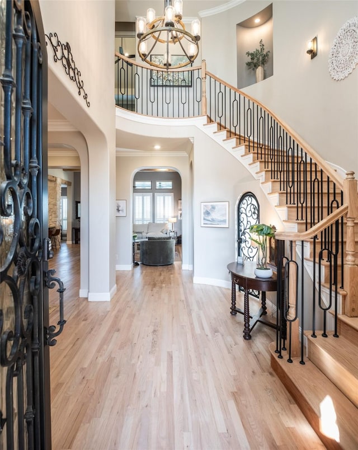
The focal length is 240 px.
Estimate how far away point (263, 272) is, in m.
2.811
